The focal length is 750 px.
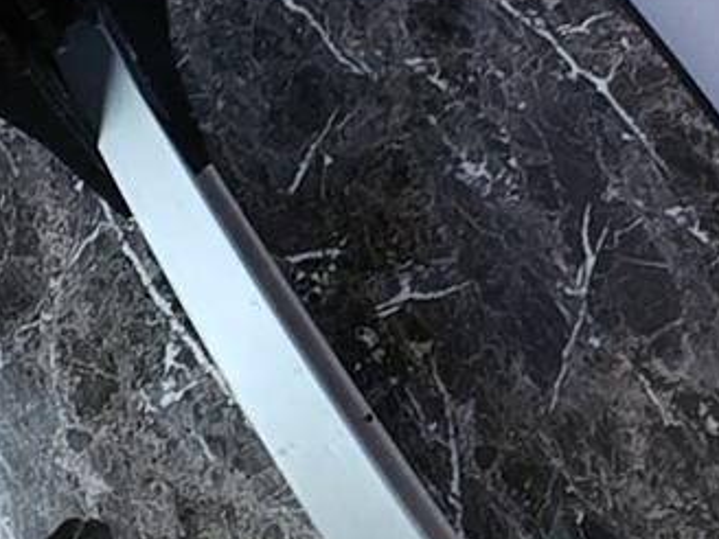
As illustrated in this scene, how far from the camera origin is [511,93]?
0.611 metres

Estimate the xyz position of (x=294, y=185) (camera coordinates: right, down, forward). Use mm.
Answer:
(-48, -62, 550)

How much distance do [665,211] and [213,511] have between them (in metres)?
0.408

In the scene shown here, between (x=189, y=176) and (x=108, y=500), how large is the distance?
340 millimetres

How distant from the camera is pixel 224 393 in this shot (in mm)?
474

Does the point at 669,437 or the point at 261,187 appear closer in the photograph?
the point at 669,437

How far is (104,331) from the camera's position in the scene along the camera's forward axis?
483 mm

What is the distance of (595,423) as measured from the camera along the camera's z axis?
48.7cm

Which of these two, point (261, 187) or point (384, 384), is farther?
point (261, 187)

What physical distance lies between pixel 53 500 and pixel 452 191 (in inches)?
13.99

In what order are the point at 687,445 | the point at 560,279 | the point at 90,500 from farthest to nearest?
the point at 560,279, the point at 687,445, the point at 90,500

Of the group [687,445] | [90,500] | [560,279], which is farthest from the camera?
[560,279]

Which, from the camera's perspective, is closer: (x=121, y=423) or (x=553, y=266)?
(x=121, y=423)

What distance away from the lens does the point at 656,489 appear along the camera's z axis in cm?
47.0

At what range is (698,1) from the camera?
0.616m

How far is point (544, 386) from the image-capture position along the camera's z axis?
1.631 ft

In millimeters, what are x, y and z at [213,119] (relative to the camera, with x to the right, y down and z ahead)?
(-113, -116, 568)

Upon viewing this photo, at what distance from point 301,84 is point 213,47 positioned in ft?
0.277

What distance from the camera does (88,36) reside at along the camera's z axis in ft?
0.574

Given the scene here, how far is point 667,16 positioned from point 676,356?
346 mm

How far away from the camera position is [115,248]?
511mm

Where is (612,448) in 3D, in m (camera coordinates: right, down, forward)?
(0.170, 0.123, 0.481)

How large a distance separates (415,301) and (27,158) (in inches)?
12.29
